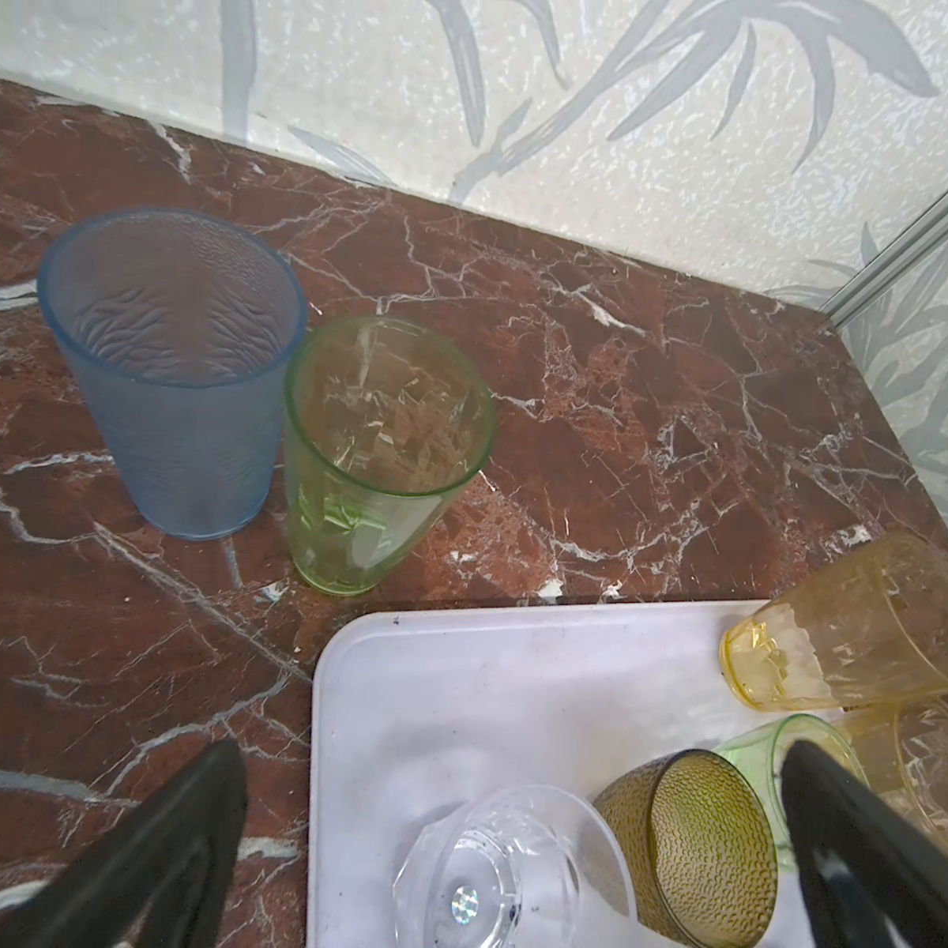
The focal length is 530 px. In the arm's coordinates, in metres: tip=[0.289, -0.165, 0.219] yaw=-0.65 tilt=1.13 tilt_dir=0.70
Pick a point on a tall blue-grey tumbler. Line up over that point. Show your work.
Tall blue-grey tumbler: at (171, 298)
Where the gripper would land: (330, 832)
Error right in the image: about -0.121 m
Error up in the image: about 0.182 m
Image right, in the arm's axes = (cos(yaw), sin(yaw)) = (cos(-0.65), sin(-0.65)) = (0.796, -0.605)
Image up, in the arm's axes = (-sin(yaw), cos(yaw)) = (0.605, 0.796)
Move = error right * image right + error up * image up = -0.121 * (0.796, -0.605) + 0.182 * (0.605, 0.796) = (0.014, 0.218) m
Goal = tip + move = (0.289, -0.165) + (0.014, 0.218) = (0.303, 0.053) m
Length of the move = sqrt(0.014^2 + 0.218^2) = 0.218 m
Lined up already (within 0.02 m)? 0.218 >= 0.02, so no
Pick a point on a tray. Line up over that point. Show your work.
Tray: at (460, 702)
Where the gripper would land: (330, 832)
Error right in the image: about 0.060 m
Error up in the image: about 0.060 m
Image right, in the arm's axes = (cos(yaw), sin(yaw)) = (cos(-0.65), sin(-0.65)) = (0.796, -0.605)
Image up, in the arm's axes = (-sin(yaw), cos(yaw)) = (0.605, 0.796)
Move = error right * image right + error up * image up = 0.060 * (0.796, -0.605) + 0.060 * (0.605, 0.796) = (0.084, 0.011) m
Goal = tip + move = (0.289, -0.165) + (0.084, 0.011) = (0.373, -0.154) m
Length of the move = sqrt(0.084^2 + 0.011^2) = 0.085 m
Lined up already (within 0.02 m)? 0.085 >= 0.02, so no
